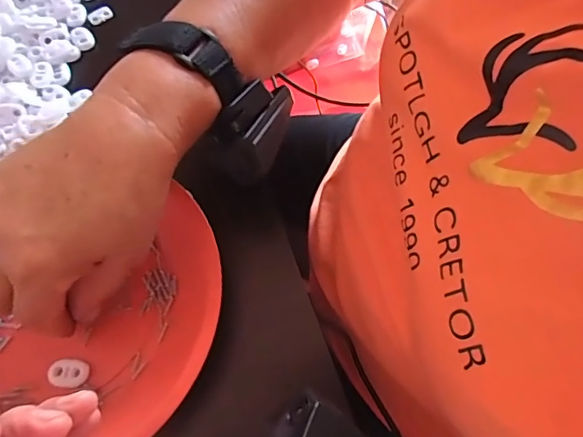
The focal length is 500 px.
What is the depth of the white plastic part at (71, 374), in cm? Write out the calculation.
Edges: (47, 373), (90, 373)
Actual size ≈ 2.5 cm
Size in pixels = 90 - 47 = 43 px
Distance = focal length · actual size / size in pixels = 500 · 2.5 / 43 = 29.1 cm
